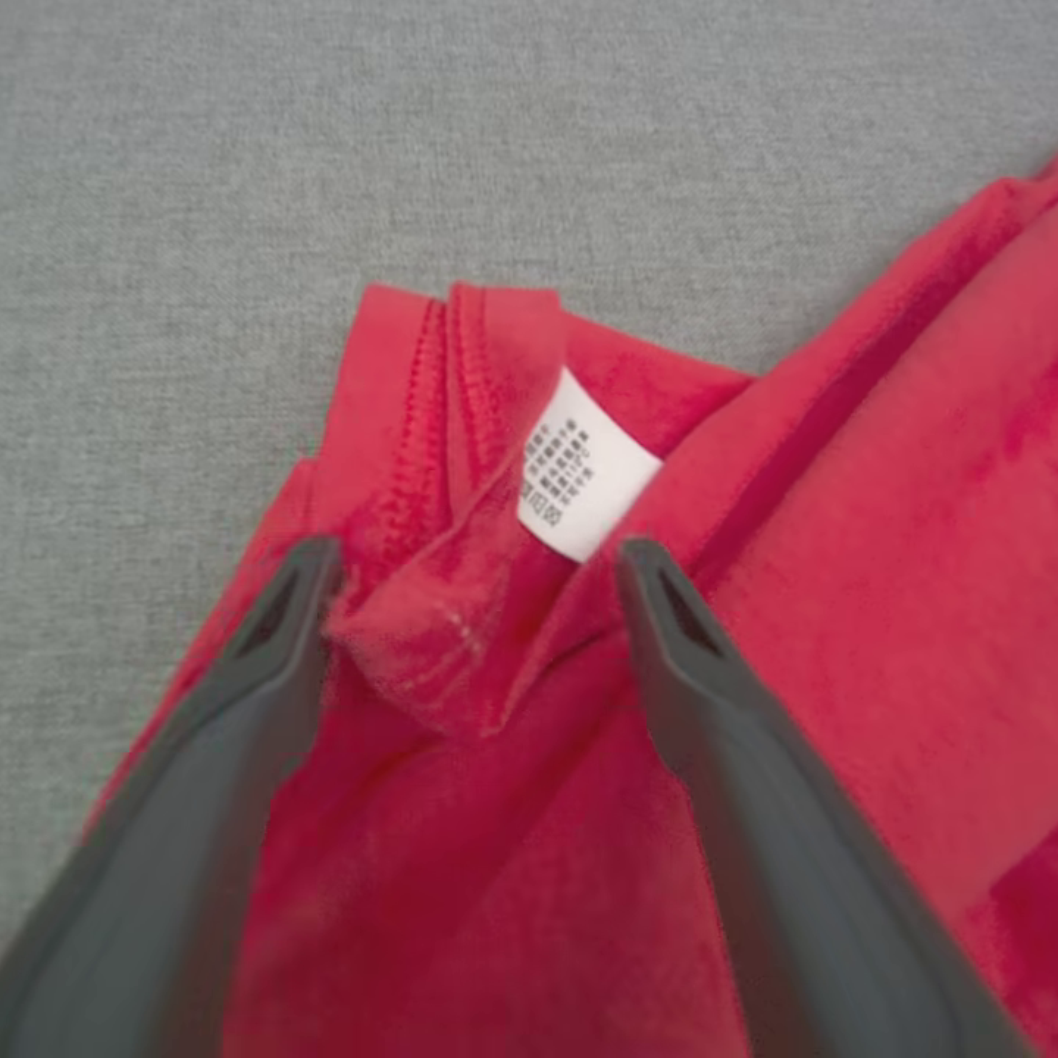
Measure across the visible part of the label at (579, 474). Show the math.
Actual size ≈ 2.1 cm
Edge pixels: (529, 434), (627, 512)
Apparent size = √((627 - 529)² + (512 - 434)²) = 125 px
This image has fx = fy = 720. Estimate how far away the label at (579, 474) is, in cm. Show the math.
Distance from the camera = focal length · actual size / apparent size = 720 · 2.1 / 125 = 12.1 cm
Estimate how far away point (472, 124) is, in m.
0.169
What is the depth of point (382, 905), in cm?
10.8
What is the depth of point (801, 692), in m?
0.111
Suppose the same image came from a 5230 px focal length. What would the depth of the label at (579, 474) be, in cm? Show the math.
Distance from the camera = focal length · actual size / apparent size = 5230 · 2.1 / 125 = 87.9 cm
